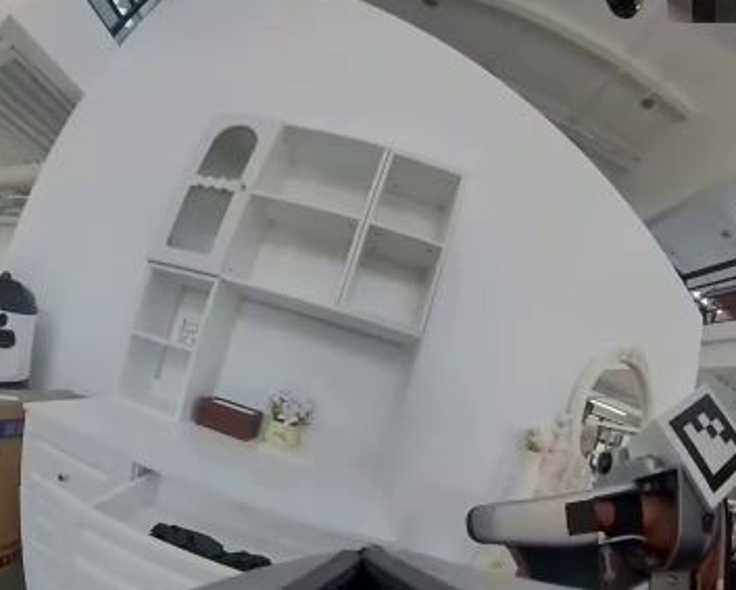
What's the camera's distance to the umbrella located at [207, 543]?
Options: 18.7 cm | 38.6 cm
38.6 cm

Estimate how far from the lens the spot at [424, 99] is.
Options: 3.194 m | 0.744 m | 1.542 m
1.542 m

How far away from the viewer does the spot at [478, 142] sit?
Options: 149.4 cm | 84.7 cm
149.4 cm

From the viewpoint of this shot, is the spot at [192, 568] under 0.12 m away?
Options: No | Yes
No

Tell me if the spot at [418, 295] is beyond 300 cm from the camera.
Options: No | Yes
No

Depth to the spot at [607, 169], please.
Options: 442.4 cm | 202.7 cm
442.4 cm

